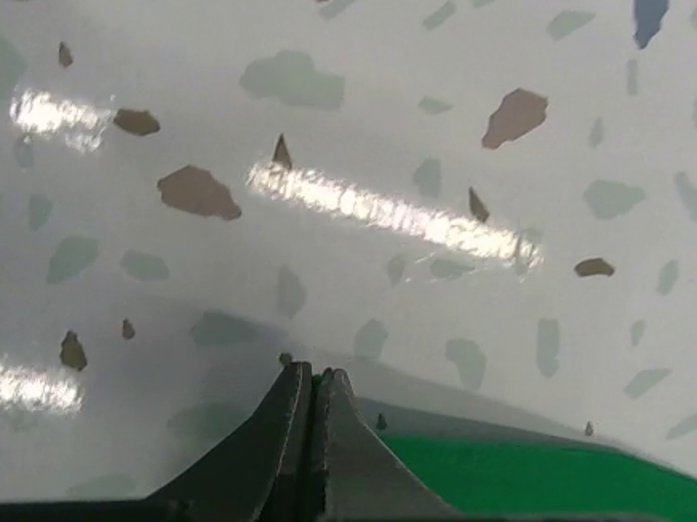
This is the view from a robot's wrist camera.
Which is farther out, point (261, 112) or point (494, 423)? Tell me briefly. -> Point (494, 423) is further.
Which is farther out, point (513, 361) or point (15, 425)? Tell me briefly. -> Point (513, 361) is further.
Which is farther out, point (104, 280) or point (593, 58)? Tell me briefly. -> Point (593, 58) is further.
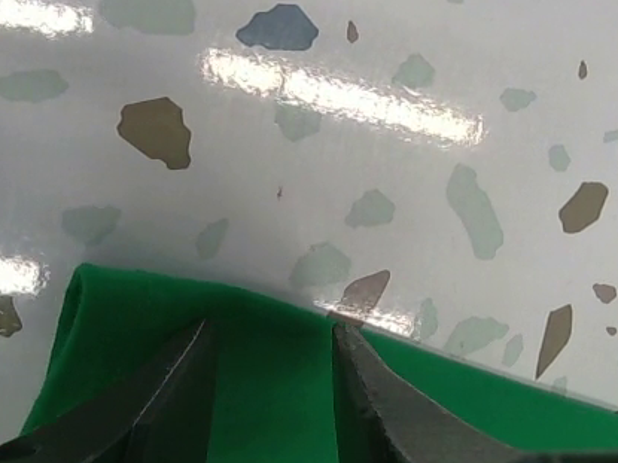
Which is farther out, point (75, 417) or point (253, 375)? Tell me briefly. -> Point (253, 375) is further.
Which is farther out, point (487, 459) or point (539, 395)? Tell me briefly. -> Point (539, 395) is further.
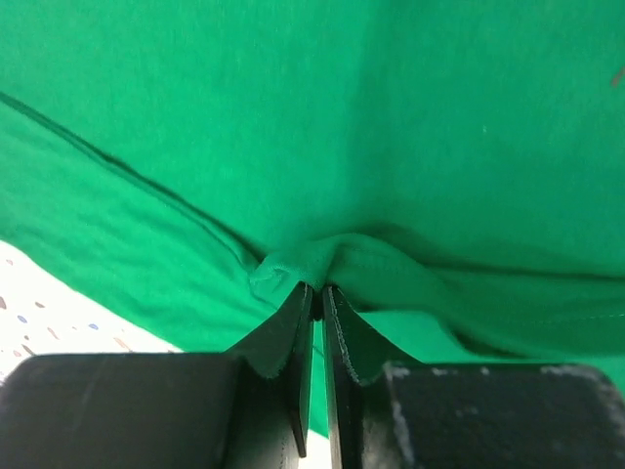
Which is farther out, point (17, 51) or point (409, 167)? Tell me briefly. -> Point (17, 51) is further.
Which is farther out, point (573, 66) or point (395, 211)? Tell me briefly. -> Point (395, 211) is further.
